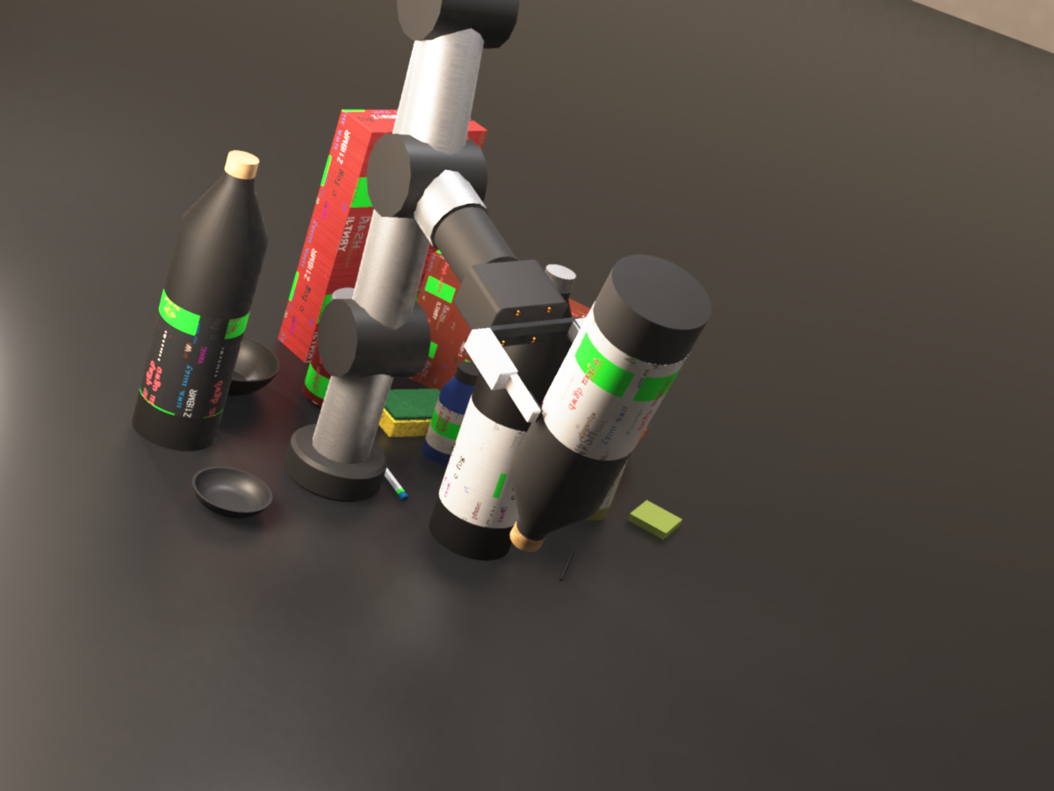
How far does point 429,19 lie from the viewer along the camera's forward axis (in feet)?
5.755

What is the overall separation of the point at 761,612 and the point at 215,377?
0.623 m

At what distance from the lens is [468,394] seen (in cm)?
205.7

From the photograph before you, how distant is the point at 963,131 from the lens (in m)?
4.030

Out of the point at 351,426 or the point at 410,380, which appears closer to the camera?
the point at 351,426

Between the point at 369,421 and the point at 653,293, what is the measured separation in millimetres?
496

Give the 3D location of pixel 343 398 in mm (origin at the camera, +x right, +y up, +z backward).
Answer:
(-185, -3, -1925)

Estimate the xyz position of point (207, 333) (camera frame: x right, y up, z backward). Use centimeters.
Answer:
(-31.6, 6.1, -188.7)

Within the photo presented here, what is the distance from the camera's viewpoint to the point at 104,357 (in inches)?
81.44

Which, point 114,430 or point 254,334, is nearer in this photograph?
point 114,430

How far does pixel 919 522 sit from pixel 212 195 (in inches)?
38.62

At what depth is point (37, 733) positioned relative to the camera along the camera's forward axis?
1511 mm

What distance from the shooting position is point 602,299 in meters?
1.540

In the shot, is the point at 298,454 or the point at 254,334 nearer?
the point at 298,454

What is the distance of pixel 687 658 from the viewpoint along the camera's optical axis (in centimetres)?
189.8

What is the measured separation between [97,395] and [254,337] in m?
0.270

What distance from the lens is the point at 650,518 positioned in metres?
2.110
